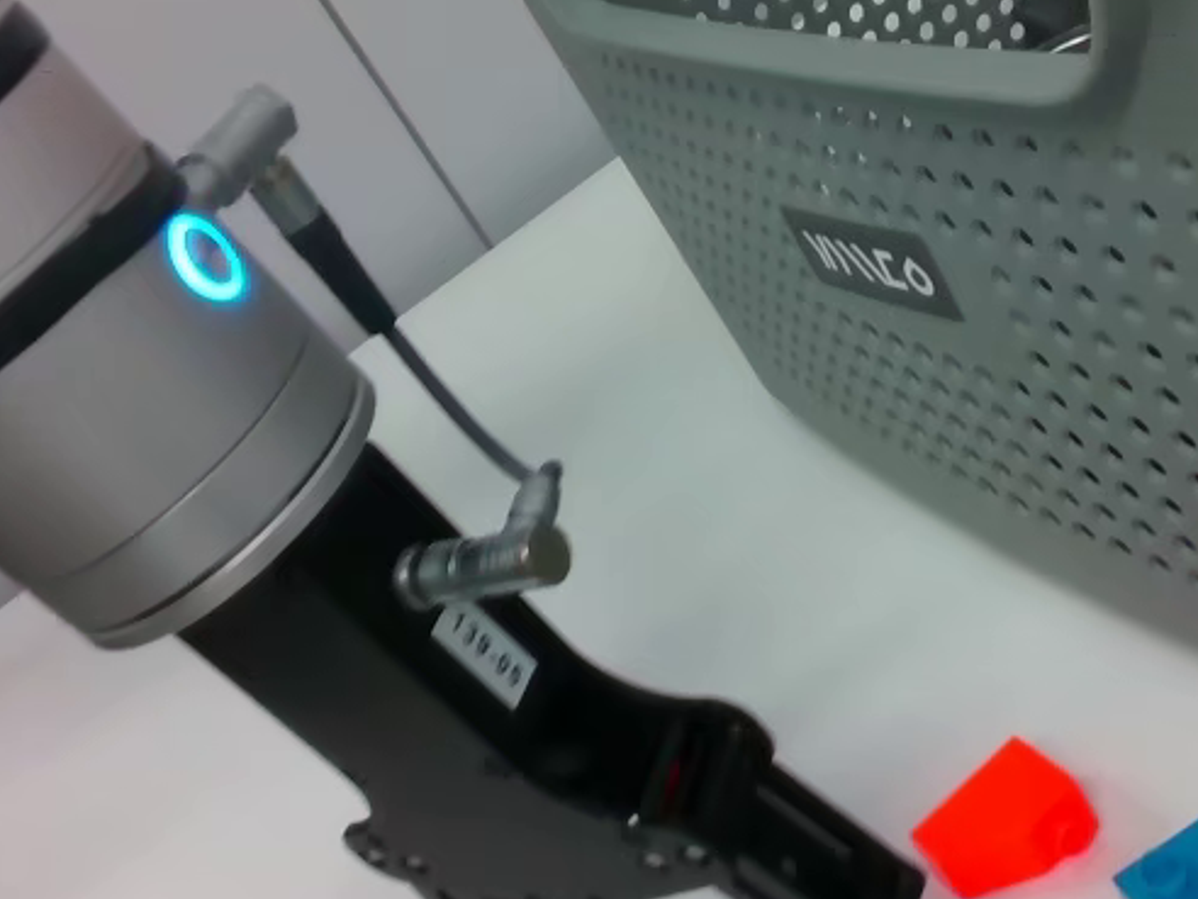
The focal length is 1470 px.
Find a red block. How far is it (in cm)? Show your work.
Position in the image: (1009, 817)
Opposite edges: (949, 886), (1071, 773)
Apparent size = √((1071 - 949)² + (886 - 773)²) = 166 px
Actual size ≈ 3.3 cm
Distance = focal length × actual size / apparent size = 1470 × 3.3 / 166 = 29.2 cm
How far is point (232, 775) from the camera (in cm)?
46.4
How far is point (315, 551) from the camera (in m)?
0.229
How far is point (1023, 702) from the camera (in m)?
0.334
